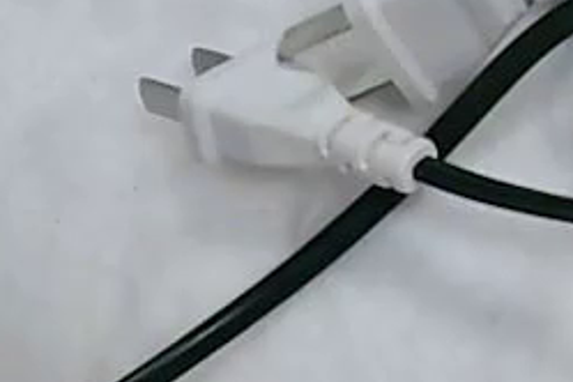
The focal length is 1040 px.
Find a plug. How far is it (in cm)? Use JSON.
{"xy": [256, 111], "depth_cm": 14.9}
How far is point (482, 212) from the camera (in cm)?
15.0
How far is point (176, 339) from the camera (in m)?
0.162
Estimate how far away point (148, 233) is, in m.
0.166
